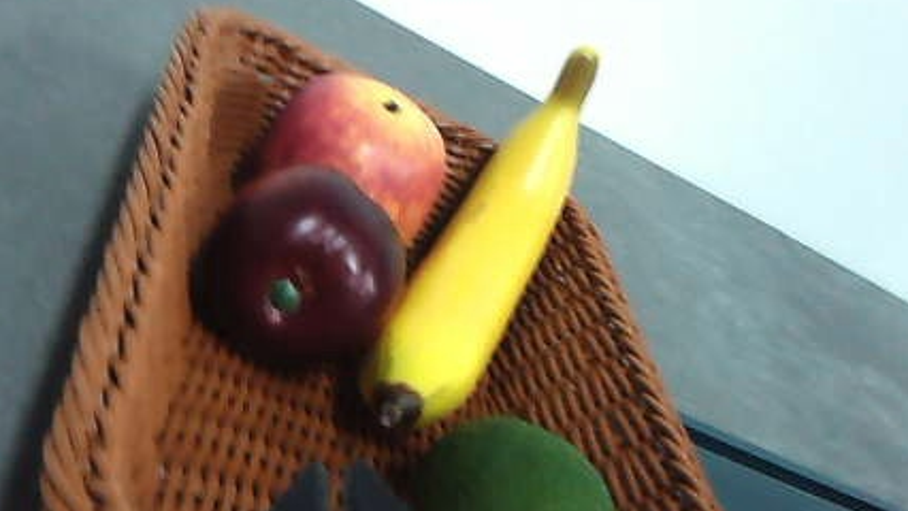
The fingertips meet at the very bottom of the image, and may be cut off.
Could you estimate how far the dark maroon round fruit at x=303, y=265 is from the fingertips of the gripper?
Roughly 16.8 cm.
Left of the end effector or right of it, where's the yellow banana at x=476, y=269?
Right.
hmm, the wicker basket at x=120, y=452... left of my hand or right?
Left.
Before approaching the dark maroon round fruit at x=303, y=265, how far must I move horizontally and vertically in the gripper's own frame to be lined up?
Left by 1.1 cm, down by 3.2 cm.
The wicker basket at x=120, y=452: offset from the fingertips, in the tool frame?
Left by 4.4 cm, down by 3.2 cm, forward by 6.0 cm.
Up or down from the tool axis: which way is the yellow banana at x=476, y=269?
Down.
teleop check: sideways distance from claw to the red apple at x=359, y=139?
Right by 0.6 cm.
